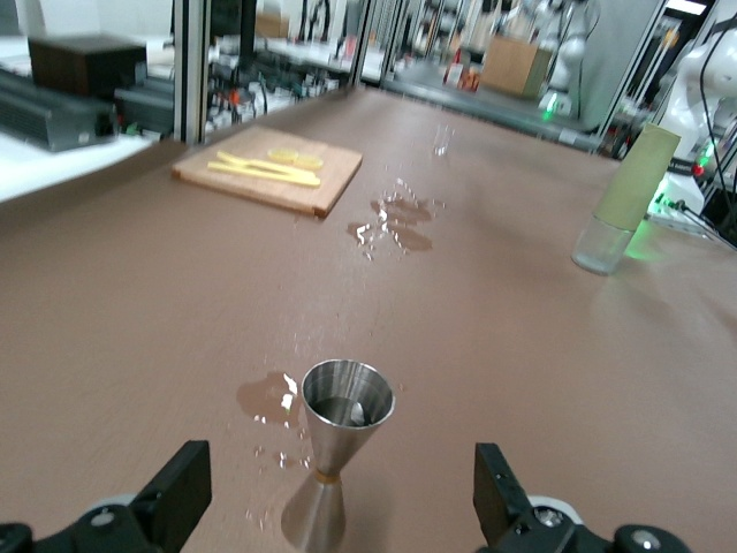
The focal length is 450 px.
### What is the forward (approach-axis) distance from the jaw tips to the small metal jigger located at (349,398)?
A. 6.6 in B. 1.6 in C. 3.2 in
C. 3.2 in

